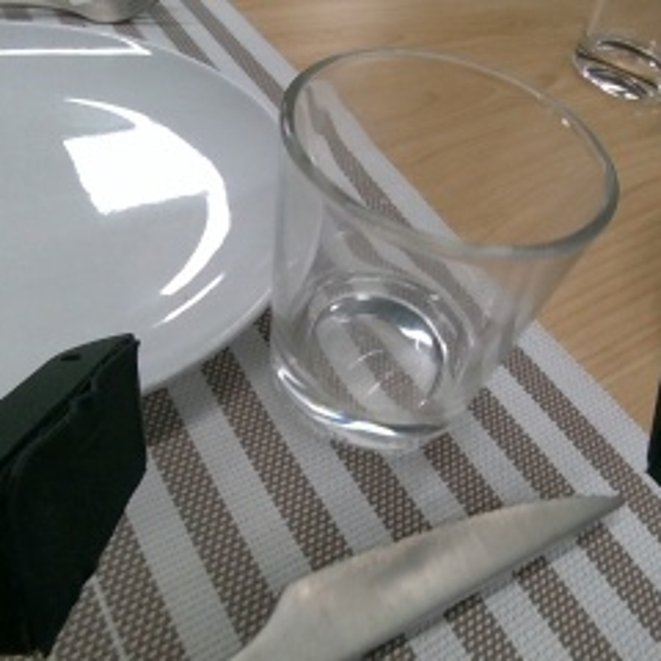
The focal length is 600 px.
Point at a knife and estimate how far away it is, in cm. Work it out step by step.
Position in the image: (359, 601)
Opposite edges: (409, 538), (440, 611)
Apparent size = sqrt((440 - 409)^2 + (611 - 538)^2) = 79 px
Real size: about 1.8 cm
Depth = focal length * real size / apparent size = 600 * 1.8 / 79 = 13.7 cm
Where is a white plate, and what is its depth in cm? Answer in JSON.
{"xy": [17, 172], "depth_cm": 21.5}
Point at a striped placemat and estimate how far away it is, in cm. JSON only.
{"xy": [260, 502], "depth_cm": 15.7}
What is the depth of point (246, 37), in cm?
31.6
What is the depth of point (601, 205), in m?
0.124
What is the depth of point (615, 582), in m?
0.160
